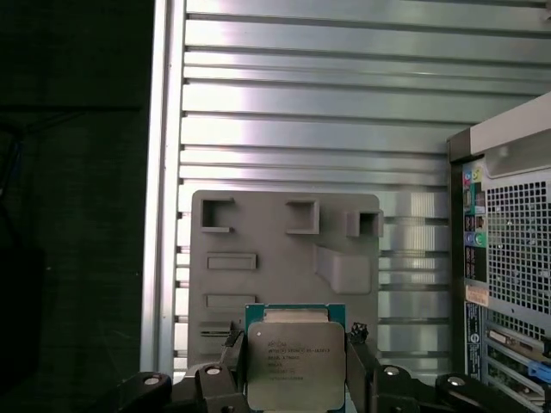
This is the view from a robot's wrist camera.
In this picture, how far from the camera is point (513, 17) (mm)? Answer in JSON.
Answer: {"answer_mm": 423}
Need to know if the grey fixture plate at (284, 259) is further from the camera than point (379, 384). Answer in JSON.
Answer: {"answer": true}
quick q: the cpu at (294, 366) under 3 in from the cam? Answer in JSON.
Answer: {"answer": false}
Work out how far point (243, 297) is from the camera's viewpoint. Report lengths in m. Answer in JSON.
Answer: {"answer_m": 0.378}
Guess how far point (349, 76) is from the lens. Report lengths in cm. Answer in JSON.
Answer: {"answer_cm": 41.1}
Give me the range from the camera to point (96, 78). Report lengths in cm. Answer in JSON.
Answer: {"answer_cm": 119.9}
